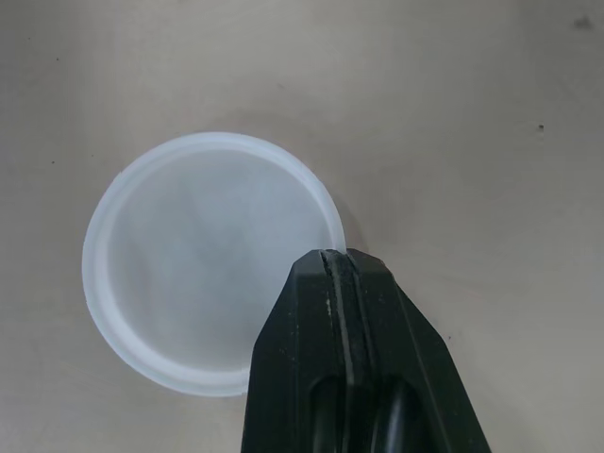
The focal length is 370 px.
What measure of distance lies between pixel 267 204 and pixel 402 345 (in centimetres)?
5.6

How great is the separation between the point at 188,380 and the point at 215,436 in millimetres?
20

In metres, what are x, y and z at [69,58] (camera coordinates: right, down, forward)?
(-0.069, -0.049, 0.107)

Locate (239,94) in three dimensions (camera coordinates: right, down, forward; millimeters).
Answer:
(-18, -37, 105)

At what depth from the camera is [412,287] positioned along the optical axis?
0.342 feet

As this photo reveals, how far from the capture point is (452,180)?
103 millimetres

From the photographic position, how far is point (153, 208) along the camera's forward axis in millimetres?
101

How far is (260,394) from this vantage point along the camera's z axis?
0.187 feet

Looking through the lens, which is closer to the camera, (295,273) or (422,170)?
(295,273)

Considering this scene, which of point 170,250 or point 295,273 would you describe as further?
point 170,250

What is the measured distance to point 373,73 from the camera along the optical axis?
0.103 m

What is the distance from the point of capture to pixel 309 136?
0.104 m

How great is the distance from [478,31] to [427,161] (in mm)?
38

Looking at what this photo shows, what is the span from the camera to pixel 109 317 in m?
0.098

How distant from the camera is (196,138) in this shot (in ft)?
0.318

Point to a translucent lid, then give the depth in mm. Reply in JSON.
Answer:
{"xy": [189, 265], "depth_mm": 105}
